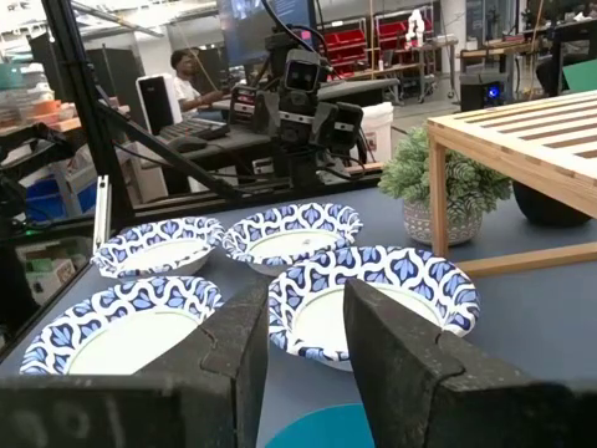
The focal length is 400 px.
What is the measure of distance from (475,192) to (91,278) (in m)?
0.52

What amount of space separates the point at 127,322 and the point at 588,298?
1.499ft

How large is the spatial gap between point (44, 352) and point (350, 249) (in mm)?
318

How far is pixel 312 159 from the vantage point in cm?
75.7

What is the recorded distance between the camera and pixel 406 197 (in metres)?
0.49

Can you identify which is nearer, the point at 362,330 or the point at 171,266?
the point at 362,330

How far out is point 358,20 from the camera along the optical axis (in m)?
3.74

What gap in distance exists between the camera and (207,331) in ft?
0.24

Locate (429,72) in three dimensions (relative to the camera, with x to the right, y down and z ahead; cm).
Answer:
(127.2, -147.4, 404.3)

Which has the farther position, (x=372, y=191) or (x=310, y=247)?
(x=372, y=191)

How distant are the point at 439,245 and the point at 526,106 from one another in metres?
0.15

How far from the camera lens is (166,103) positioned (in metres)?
1.79

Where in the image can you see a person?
(187, 91)

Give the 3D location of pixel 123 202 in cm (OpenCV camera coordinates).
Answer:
(-33.2, -4.1, 74.1)

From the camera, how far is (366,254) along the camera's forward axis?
445mm

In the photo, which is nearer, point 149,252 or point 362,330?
point 362,330

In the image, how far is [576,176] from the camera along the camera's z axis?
216 millimetres

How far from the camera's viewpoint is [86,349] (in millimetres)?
387
